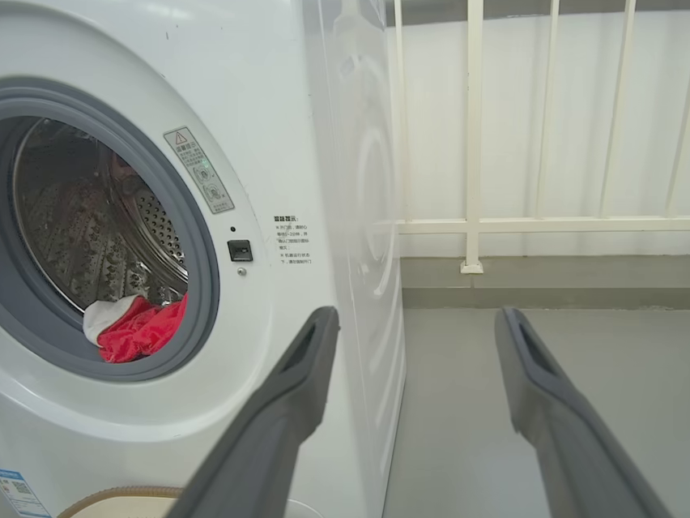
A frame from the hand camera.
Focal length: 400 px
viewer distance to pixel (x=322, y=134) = 36.0 centimeters
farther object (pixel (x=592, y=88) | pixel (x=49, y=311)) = Pixel (x=592, y=88)
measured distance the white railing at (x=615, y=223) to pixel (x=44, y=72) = 135.6 centimeters
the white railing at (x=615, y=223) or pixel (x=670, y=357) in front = Pixel (x=670, y=357)
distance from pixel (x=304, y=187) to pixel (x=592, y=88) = 118.4 centimeters
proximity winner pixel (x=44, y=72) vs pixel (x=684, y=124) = Pixel (x=44, y=72)
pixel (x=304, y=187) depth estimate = 36.2 centimeters
